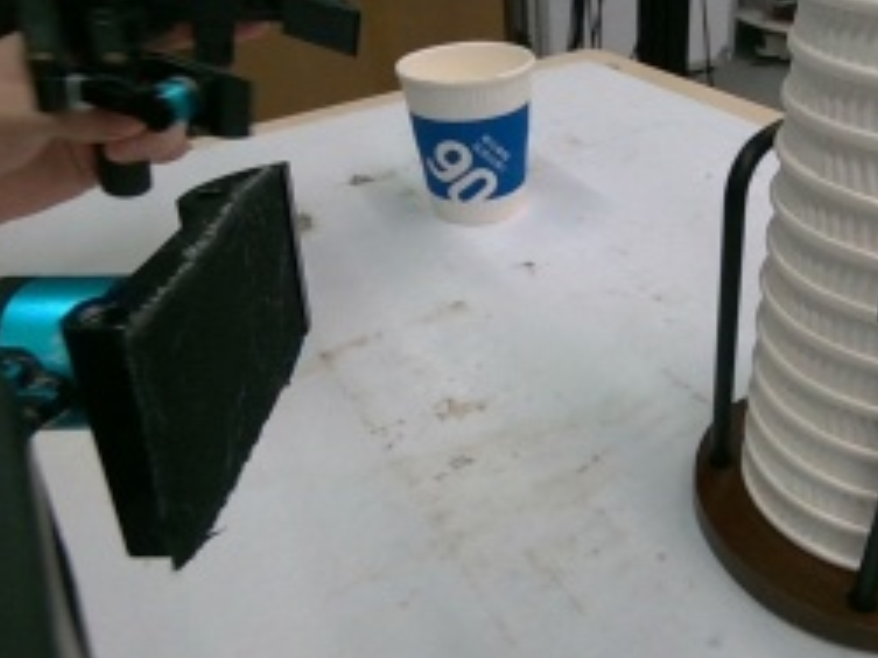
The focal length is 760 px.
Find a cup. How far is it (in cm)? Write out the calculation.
Position in the image: (487, 190)
Edges: (414, 133), (526, 133)
Span in the image = 526 - 414 = 112 px
Physical span ≈ 6.4 cm
Distance from the camera = focal length · physical span / span in the image = 760 · 6.4 / 112 = 43.4 cm
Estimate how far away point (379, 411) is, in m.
0.315
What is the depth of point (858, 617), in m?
0.212
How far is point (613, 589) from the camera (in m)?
0.236
